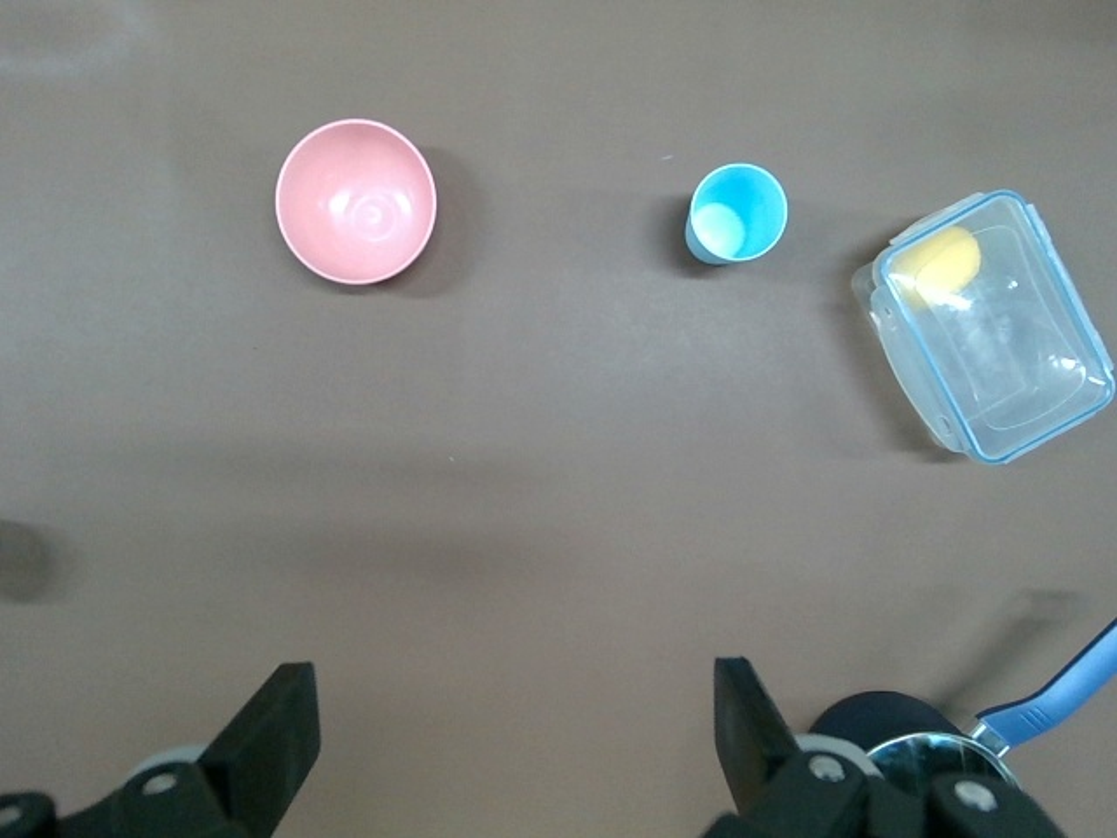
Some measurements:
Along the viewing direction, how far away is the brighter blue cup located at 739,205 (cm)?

Close to 58.8cm.

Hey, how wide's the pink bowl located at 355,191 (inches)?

Approximately 5.2in.

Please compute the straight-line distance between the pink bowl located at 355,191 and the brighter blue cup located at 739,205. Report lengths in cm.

Just about 33.6cm.

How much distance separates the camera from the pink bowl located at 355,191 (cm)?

Around 58.8cm.

